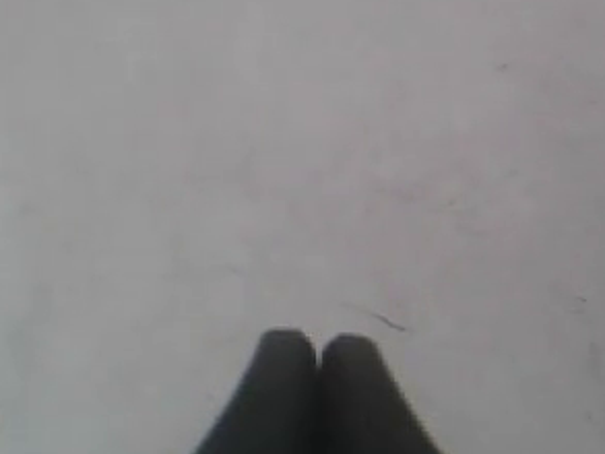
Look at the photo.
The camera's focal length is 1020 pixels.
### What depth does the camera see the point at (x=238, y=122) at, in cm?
Roughly 20.0 centimetres.

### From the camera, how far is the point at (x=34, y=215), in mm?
Roughly 205 millimetres from the viewpoint.

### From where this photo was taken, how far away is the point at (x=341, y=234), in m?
Close to 0.195 metres.

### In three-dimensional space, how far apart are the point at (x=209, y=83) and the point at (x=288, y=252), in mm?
37 millimetres

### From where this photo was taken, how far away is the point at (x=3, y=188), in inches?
The camera is 8.1 inches from the point at (x=3, y=188).

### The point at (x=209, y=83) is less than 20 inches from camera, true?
Yes.

